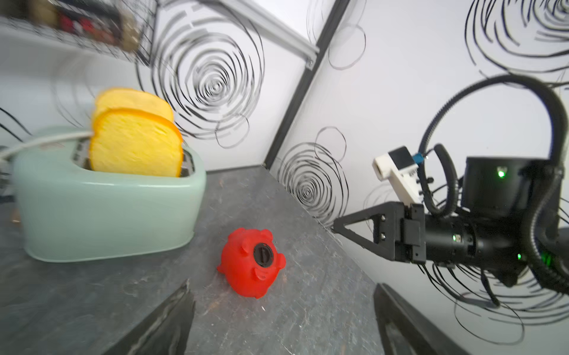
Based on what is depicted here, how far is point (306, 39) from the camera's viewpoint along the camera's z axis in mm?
576

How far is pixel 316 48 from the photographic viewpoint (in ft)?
2.039

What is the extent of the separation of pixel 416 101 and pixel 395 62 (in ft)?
0.376

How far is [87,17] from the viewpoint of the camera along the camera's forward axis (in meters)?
0.187

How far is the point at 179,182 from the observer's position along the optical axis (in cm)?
30.9

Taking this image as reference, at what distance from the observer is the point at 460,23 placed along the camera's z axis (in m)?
0.451

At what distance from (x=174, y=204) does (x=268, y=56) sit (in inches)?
18.14

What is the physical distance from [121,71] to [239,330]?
19.51 inches

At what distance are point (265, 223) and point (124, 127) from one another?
0.397 meters

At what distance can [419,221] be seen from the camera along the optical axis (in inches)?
9.08

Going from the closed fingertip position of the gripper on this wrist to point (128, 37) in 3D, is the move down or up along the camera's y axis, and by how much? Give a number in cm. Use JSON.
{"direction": "up", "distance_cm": 19.5}

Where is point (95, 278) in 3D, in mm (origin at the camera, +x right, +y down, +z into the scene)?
(-294, 146, 313)

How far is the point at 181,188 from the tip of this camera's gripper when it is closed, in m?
0.265

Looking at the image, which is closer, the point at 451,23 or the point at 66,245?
the point at 66,245

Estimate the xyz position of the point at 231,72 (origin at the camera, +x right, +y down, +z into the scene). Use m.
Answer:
(-0.134, -0.262, 0.517)

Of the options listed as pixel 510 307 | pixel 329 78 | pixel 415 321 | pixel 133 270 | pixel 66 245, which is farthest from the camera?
pixel 329 78

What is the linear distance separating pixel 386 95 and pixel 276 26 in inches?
13.43

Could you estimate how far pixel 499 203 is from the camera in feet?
0.704

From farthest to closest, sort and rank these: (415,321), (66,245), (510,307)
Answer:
(510,307)
(66,245)
(415,321)

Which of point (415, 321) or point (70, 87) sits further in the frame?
point (70, 87)

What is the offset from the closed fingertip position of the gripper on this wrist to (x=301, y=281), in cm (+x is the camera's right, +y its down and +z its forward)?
(4.4, 17.9, 38.0)

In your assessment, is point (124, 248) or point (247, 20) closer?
point (124, 248)

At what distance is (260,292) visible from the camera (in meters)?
0.361

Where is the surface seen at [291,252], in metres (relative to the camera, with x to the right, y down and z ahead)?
(0.022, 0.183, 0.529)

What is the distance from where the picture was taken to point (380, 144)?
0.584 metres

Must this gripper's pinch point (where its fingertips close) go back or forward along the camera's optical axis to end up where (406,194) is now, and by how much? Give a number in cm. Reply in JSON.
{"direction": "forward", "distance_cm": 17.6}

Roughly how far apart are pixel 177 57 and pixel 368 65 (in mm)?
503
